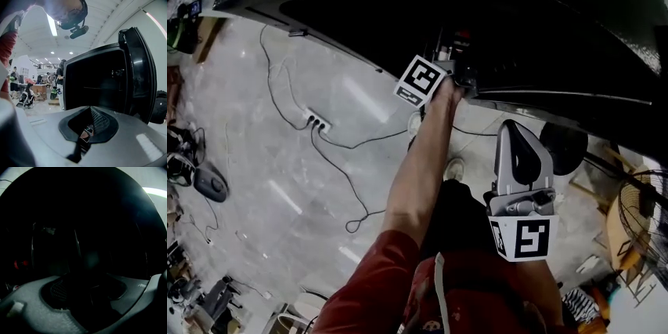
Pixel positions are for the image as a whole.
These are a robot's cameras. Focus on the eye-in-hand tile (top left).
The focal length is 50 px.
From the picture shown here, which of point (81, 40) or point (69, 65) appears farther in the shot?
point (81, 40)

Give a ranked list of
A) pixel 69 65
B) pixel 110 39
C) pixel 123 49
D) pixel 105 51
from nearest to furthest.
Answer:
pixel 123 49, pixel 105 51, pixel 69 65, pixel 110 39

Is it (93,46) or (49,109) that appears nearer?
(49,109)

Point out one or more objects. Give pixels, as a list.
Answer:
- dark backpack (161, 104)

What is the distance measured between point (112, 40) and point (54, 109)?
299.1 centimetres

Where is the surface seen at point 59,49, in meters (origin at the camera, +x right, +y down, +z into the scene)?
(-1.418, -1.876, 2.348)

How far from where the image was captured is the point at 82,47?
8.024 ft

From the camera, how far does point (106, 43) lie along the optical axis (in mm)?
1452

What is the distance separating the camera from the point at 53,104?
5.867 ft

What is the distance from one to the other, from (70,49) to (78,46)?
47.7 centimetres

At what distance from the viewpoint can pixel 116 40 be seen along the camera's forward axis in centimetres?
95.4

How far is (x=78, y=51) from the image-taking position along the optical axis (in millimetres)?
2547

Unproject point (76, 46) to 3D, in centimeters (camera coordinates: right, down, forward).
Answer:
(-46.6, -209.0, 238.0)

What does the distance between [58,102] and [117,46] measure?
228.7cm

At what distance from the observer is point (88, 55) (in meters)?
0.200

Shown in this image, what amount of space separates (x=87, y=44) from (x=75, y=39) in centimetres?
67.7

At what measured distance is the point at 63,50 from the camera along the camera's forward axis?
241.2cm

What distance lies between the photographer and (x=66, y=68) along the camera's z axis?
1.025 ft
